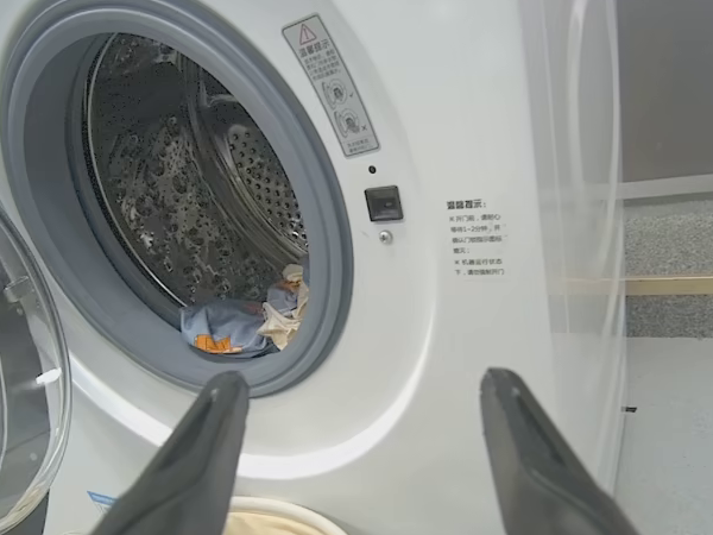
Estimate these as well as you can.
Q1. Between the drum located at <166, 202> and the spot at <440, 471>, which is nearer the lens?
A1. The spot at <440, 471>, it seems.

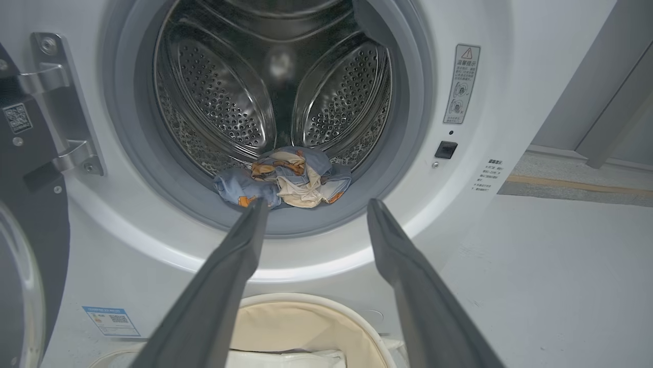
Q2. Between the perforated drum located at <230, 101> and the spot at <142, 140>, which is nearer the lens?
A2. The spot at <142, 140>, it seems.

